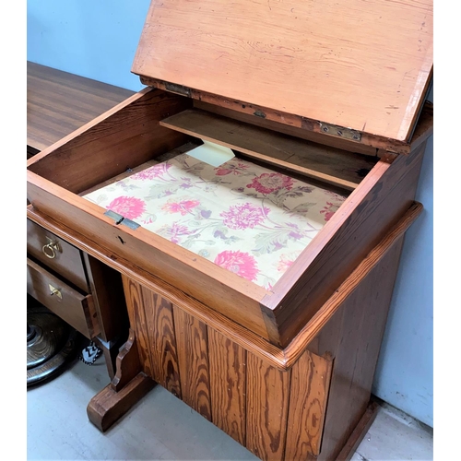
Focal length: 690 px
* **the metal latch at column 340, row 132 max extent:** 2.8 inches
